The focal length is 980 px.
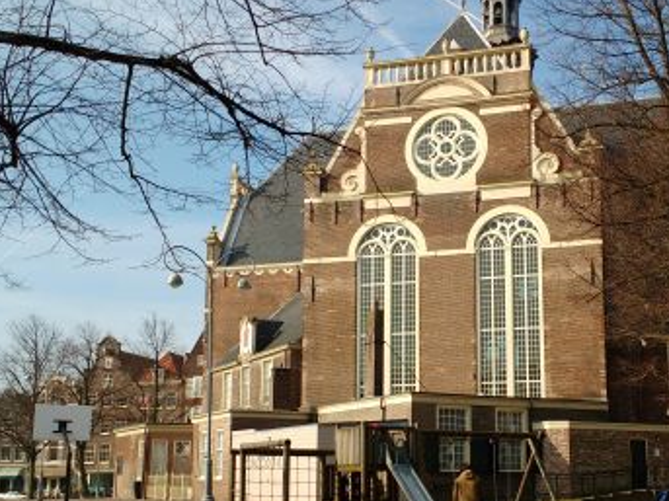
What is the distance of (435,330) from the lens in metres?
41.4

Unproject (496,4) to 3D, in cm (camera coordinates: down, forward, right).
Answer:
(-1259, 5038, 831)

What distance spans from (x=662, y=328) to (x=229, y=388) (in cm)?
3088

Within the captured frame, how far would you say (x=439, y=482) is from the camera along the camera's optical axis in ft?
117

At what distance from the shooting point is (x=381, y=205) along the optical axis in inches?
1716

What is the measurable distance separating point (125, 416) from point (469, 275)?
122 feet

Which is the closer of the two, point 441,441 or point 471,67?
point 441,441

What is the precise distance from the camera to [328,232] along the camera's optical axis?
145 feet

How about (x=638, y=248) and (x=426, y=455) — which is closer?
(x=638, y=248)

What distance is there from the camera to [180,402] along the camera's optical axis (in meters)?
79.6

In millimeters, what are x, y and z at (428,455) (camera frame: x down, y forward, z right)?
(7622, 36193, 3480)

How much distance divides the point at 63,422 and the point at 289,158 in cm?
2018

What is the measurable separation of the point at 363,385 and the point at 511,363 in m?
6.51

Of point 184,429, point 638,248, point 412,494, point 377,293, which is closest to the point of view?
point 412,494

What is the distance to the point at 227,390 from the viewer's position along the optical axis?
5563 centimetres

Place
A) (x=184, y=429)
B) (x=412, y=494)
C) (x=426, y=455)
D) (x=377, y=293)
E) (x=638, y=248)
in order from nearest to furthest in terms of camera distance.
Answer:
(x=412, y=494) → (x=638, y=248) → (x=426, y=455) → (x=377, y=293) → (x=184, y=429)

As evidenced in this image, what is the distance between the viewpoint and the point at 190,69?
24.7 feet

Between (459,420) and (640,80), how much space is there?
74.6 ft

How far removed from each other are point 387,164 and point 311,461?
14258mm

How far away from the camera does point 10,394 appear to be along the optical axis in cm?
6303

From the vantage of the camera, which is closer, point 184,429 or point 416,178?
point 416,178

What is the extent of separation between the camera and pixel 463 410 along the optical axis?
121 feet

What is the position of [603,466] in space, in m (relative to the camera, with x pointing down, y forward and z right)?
(8.20, 36.32, 10.19)
